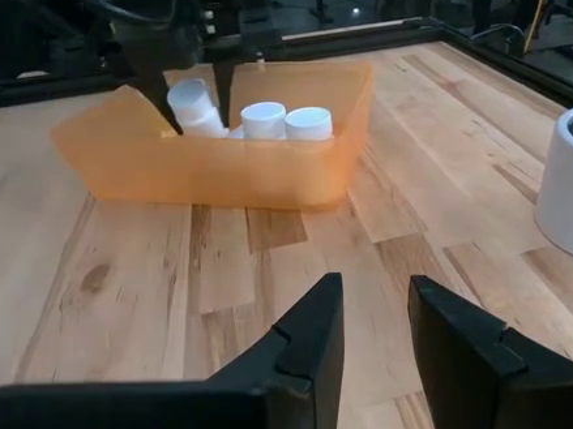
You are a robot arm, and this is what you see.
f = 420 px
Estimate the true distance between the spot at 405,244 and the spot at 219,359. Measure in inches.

about 5.7 inches

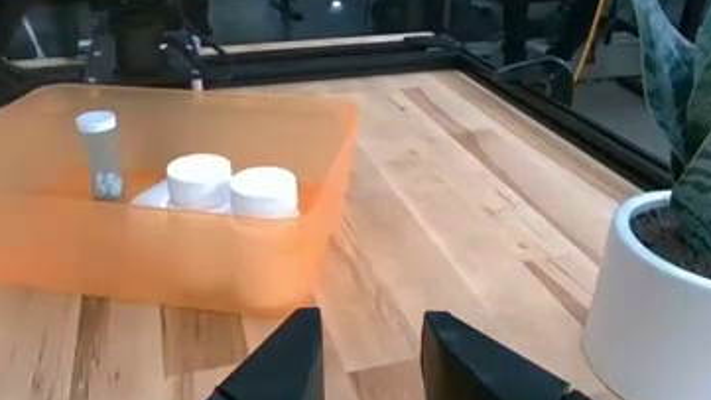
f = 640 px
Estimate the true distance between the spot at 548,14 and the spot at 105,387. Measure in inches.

about 133.4 inches

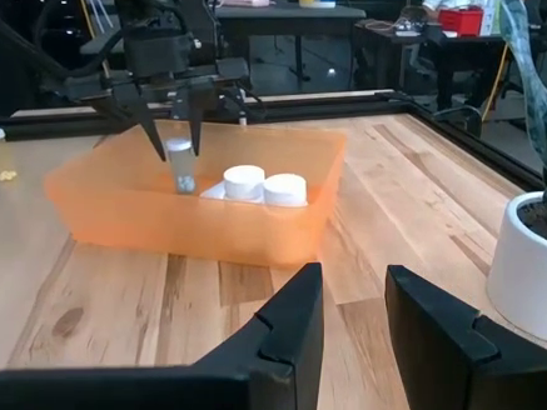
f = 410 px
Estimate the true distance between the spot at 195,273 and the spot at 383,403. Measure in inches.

about 7.5 inches

